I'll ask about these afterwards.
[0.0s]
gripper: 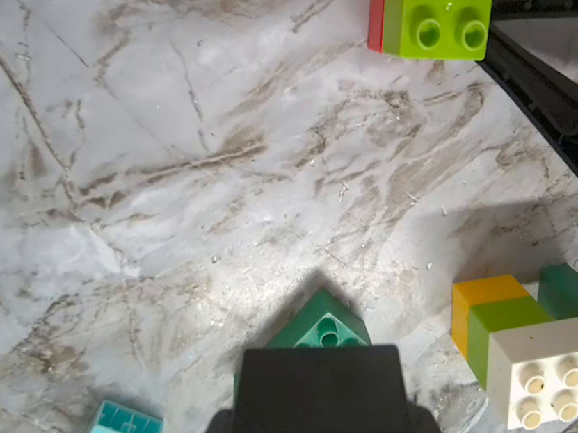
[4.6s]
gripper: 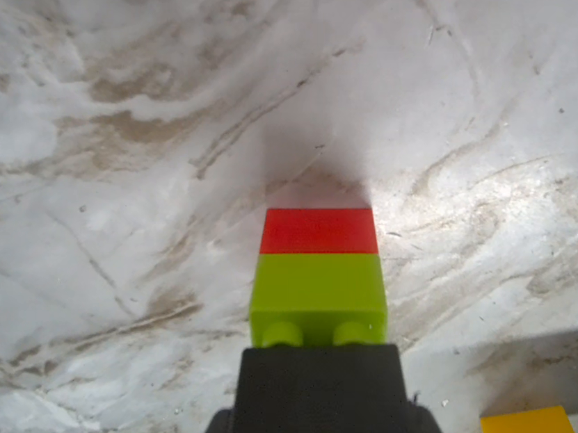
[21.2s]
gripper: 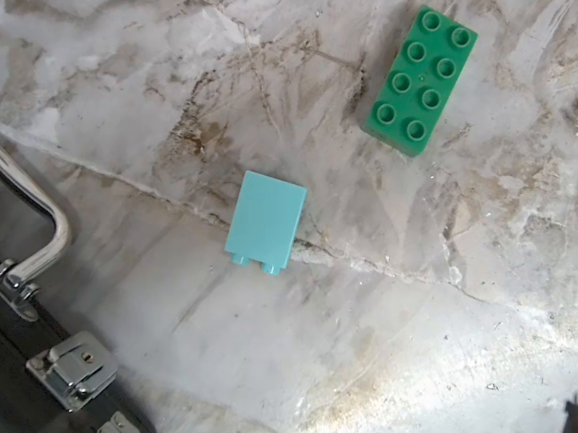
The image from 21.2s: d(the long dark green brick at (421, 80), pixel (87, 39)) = 17.7cm.
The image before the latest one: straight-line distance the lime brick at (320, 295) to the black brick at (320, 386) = 2.1cm.
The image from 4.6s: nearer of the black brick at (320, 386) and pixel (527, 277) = The black brick at (320, 386).
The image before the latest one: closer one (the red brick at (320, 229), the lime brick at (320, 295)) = The lime brick.
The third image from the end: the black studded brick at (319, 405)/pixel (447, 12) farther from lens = Pixel (447, 12).
